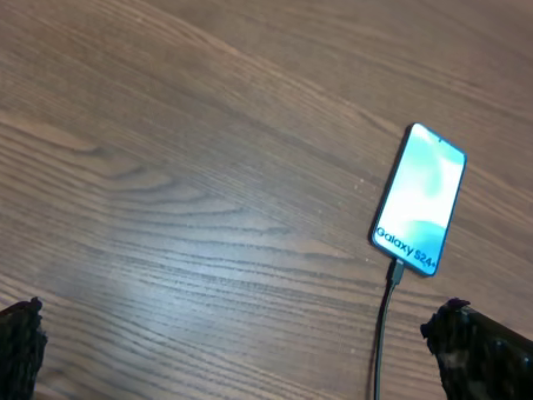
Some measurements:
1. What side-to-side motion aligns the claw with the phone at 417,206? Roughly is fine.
Right: 8in.
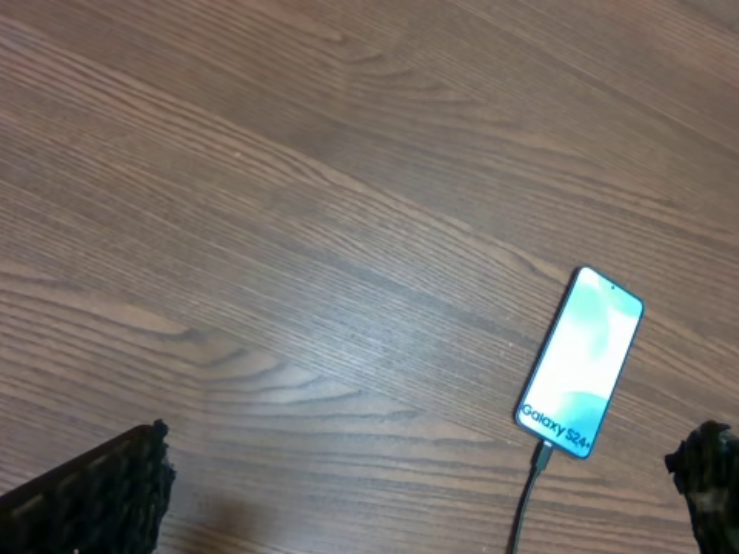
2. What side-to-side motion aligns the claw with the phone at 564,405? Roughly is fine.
Right: 5in.
